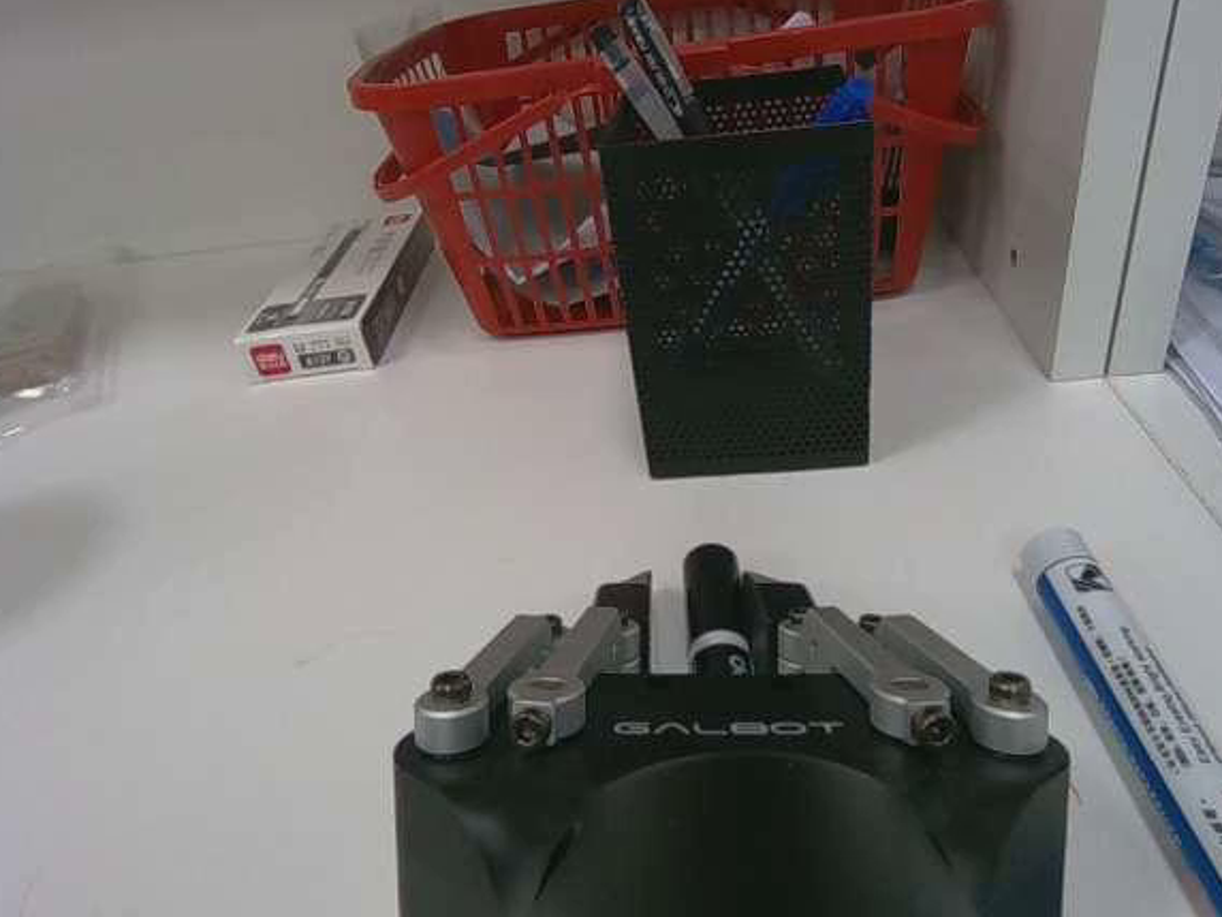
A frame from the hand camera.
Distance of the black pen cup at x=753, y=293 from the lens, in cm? 23.7 cm or so.
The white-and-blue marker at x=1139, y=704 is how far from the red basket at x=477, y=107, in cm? Estimated: 27.1 cm.
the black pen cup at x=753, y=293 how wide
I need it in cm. Roughly 6.9 cm.
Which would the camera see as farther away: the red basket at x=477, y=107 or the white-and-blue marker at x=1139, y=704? The red basket.
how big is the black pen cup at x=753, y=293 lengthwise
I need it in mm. Probably 128 mm.
